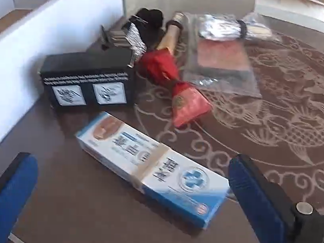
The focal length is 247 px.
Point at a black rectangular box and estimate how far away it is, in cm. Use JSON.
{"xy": [87, 84], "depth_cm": 25.2}
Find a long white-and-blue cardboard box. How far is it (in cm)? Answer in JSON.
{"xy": [151, 166], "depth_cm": 19.0}
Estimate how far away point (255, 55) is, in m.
0.332
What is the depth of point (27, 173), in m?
0.100
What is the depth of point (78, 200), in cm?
19.5
